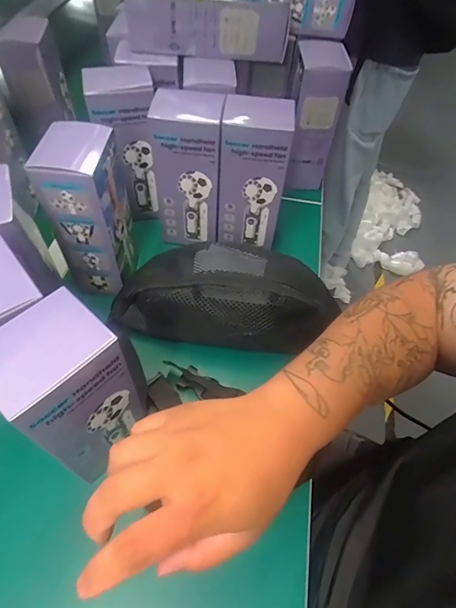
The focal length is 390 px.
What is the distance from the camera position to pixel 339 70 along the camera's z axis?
507mm

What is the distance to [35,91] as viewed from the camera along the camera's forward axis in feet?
1.860

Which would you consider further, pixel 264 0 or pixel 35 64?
pixel 35 64

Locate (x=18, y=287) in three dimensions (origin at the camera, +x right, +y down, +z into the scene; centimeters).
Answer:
(-15.2, -1.2, 28.0)

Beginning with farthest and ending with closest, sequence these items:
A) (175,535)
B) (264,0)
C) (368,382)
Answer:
(264,0) → (368,382) → (175,535)

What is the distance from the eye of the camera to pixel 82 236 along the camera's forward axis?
423 millimetres

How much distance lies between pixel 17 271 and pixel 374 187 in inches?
67.37

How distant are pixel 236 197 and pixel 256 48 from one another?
0.618 feet

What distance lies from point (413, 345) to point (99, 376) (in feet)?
0.883

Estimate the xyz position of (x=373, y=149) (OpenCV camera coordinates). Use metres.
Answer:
(0.367, -0.389, 0.973)

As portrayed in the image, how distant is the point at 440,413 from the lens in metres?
0.521

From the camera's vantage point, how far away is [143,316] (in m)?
0.458

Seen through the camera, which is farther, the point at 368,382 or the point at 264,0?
the point at 264,0

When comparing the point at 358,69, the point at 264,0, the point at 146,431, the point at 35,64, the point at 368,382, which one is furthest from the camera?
the point at 358,69

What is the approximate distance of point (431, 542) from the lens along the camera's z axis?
9.63 inches

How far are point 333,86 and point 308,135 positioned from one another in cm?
7.1

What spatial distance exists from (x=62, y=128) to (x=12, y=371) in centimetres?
27.5

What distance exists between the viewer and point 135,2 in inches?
17.85

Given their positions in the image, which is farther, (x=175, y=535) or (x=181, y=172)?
(x=181, y=172)

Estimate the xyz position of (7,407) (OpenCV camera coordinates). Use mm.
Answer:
(-131, 61, 229)

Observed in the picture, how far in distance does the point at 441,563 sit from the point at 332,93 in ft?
1.796

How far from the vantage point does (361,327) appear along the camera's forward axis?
0.349m

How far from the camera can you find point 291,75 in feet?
1.885
